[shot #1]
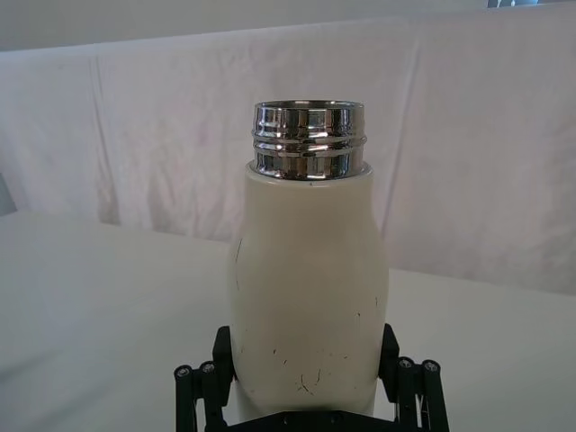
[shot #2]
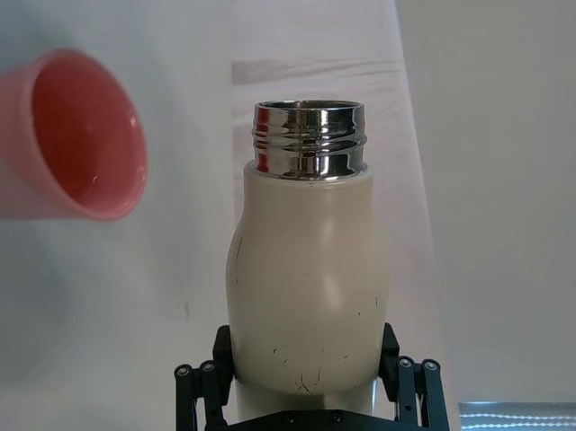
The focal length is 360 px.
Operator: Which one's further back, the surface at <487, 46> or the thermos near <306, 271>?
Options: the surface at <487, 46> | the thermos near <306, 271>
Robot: the surface at <487, 46>
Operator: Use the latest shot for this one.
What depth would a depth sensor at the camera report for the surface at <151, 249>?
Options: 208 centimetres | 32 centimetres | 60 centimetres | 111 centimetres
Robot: 32 centimetres
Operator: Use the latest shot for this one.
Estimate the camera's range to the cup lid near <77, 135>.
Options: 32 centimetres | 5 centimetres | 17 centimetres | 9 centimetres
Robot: 17 centimetres
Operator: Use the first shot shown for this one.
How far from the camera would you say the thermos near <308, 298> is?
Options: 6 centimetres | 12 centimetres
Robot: 12 centimetres
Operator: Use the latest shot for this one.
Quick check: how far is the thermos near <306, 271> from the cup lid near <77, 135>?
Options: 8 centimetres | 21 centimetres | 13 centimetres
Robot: 13 centimetres
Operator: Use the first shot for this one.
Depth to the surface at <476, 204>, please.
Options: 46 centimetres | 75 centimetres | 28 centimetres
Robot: 46 centimetres
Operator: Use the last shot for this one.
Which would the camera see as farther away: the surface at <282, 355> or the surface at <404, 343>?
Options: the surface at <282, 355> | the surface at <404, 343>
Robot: the surface at <404, 343>
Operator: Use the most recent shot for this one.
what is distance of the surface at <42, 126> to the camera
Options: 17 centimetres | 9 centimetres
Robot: 17 centimetres
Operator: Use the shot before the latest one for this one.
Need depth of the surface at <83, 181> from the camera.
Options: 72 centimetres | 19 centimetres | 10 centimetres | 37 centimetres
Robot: 72 centimetres
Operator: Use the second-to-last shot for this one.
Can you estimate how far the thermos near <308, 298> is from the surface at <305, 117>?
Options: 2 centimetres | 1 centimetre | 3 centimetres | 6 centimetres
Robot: 6 centimetres
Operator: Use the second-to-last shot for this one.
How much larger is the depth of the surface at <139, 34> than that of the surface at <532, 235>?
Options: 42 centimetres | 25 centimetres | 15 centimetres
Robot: 42 centimetres
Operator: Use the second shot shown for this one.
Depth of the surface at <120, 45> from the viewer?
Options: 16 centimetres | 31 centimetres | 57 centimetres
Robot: 31 centimetres
